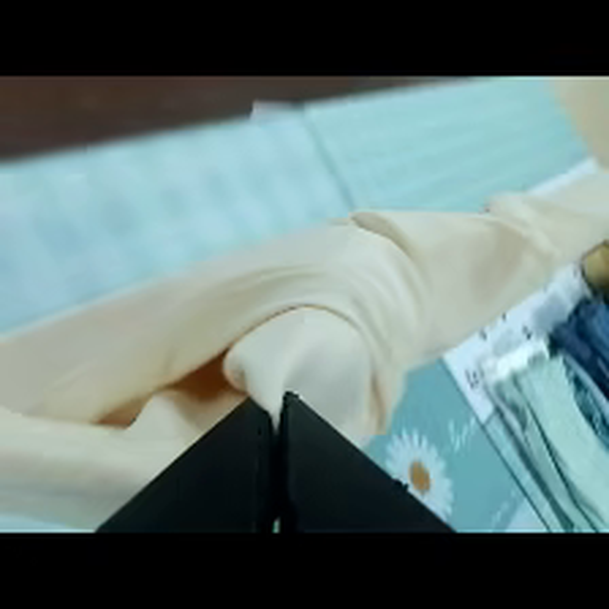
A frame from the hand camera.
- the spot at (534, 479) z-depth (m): 0.96
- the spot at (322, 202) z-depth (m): 0.96
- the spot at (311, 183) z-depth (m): 0.97
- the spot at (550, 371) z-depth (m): 1.09
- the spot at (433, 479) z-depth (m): 0.83
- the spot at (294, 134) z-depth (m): 1.00
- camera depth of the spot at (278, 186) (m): 0.92
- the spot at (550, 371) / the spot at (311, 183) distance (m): 0.51
